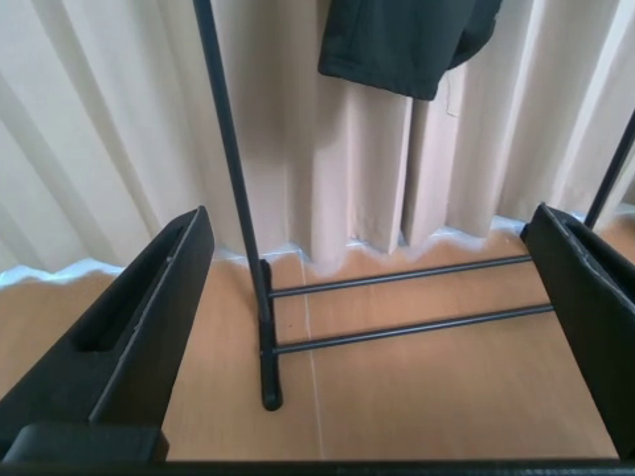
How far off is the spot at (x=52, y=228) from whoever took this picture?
The range from the camera to the spot at (x=52, y=228) is 43.7 inches.
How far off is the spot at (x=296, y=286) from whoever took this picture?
The range from the camera to the spot at (x=296, y=286) is 45.1 inches.
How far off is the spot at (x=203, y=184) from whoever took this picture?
The range from the camera to the spot at (x=203, y=184) is 42.1 inches.
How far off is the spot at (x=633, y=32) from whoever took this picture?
The range from the camera to the spot at (x=633, y=32) is 36.0 inches.
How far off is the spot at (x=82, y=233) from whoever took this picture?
The range from the camera to the spot at (x=82, y=233) is 44.4 inches.
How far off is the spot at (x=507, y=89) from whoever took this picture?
The range from the camera to the spot at (x=507, y=89) is 35.3 inches.
